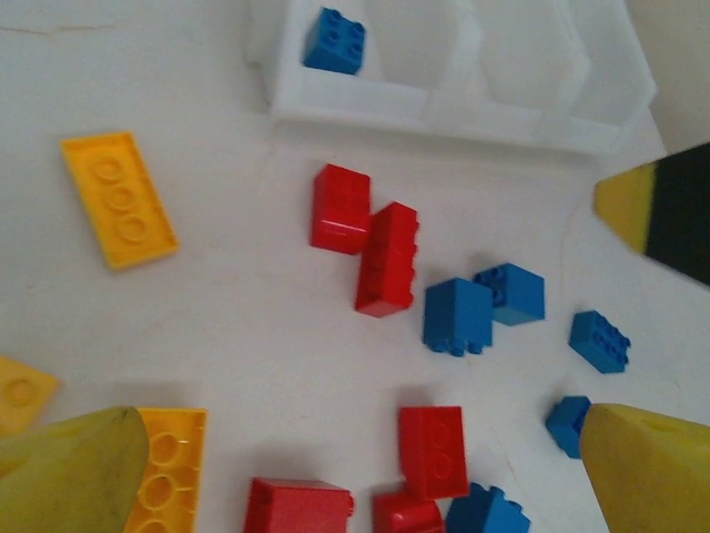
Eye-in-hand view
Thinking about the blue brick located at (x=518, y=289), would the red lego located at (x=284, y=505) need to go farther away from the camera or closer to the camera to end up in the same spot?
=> farther
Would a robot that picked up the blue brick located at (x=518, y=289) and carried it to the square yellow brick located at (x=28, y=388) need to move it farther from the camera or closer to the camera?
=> closer
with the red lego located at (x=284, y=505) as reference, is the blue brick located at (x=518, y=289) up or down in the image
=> up
